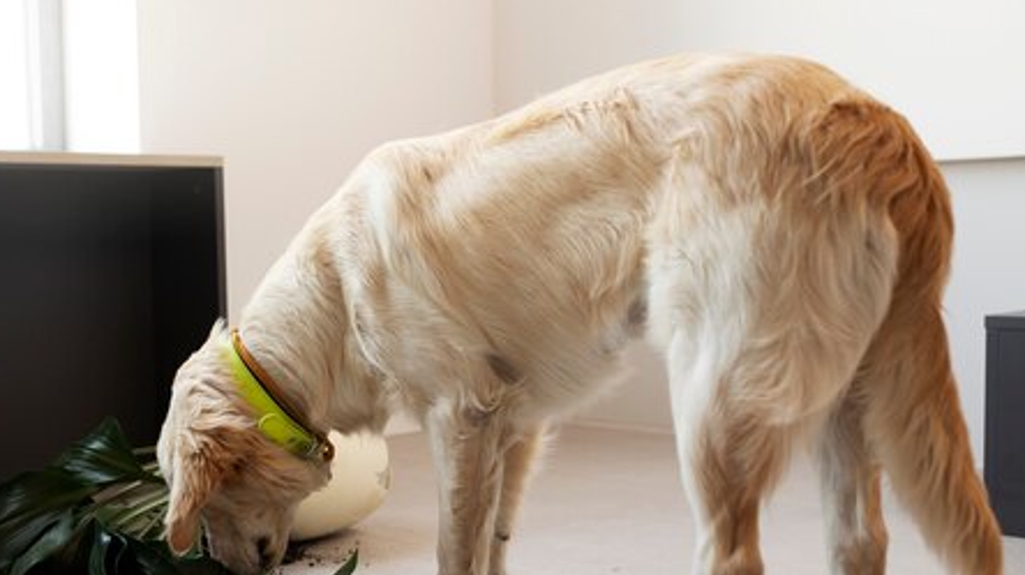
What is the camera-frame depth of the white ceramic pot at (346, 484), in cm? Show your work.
Edge pixels: (368, 433), (319, 539)
True size across the line of sight ≈ 31.7 cm
Apparent size = sqrt((368 - 319)^2 + (539 - 433)^2) = 117 px
Focal length ≈ 1320 px
Distance from the camera = focal length * true size / apparent size = 1320 * 31.7 / 117 = 357.6 cm
